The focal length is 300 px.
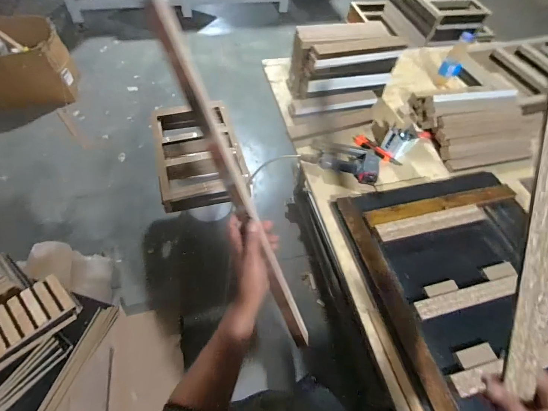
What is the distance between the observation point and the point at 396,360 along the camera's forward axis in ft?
2.082

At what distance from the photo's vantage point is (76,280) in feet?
3.765

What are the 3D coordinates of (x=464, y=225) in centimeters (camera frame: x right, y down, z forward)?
(51.7, 5.4, 81.1)

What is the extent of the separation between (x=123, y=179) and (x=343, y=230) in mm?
1551

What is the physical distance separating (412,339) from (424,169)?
0.572 m

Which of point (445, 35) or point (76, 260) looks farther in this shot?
point (445, 35)

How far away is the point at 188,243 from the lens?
1611 millimetres

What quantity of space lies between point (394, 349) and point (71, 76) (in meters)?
2.644

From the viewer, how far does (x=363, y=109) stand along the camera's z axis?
43.04 inches

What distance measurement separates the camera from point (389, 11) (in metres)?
2.312

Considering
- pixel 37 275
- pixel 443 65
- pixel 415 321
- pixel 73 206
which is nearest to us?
pixel 415 321

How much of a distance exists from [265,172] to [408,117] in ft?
3.494

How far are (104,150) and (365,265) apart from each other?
1.884m

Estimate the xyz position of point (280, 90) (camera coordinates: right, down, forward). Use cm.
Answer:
(2.5, -43.8, 113.4)

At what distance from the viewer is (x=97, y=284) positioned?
4.147ft

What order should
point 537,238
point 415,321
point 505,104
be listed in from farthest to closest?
point 505,104 > point 415,321 > point 537,238

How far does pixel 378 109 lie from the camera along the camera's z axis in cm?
108.8

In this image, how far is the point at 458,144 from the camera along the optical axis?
3.135 feet

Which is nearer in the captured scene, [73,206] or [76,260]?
[76,260]

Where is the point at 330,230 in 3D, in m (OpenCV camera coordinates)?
(0.154, 0.069, 0.818)

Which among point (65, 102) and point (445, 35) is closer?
point (445, 35)

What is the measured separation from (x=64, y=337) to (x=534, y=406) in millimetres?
1036

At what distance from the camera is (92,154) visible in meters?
1.932
